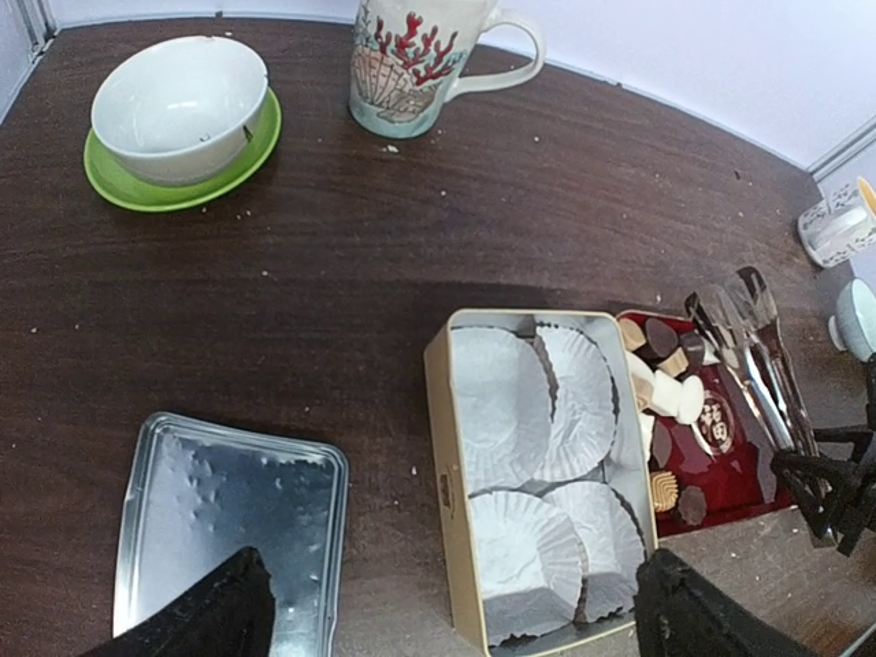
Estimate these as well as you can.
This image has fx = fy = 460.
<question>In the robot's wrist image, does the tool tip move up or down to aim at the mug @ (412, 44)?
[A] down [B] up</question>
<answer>[B] up</answer>
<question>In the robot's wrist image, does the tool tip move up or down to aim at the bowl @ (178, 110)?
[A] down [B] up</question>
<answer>[B] up</answer>
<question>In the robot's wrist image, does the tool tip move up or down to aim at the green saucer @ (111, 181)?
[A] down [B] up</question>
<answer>[B] up</answer>
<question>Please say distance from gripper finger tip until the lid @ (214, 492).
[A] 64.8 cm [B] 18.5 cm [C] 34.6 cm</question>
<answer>[B] 18.5 cm</answer>
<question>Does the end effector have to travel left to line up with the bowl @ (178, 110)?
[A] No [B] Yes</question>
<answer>[B] Yes</answer>
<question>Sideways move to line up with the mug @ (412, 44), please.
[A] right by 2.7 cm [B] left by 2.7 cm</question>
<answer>[B] left by 2.7 cm</answer>
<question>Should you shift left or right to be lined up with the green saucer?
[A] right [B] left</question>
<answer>[B] left</answer>
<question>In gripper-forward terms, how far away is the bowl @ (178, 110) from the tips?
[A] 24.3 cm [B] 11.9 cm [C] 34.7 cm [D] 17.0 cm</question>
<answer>[A] 24.3 cm</answer>
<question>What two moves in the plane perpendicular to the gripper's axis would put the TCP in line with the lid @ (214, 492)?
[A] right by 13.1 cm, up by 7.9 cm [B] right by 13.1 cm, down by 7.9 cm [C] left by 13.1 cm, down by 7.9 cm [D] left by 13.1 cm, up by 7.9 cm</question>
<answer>[C] left by 13.1 cm, down by 7.9 cm</answer>
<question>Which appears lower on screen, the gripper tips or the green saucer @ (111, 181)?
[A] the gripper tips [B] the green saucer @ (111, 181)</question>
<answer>[A] the gripper tips</answer>
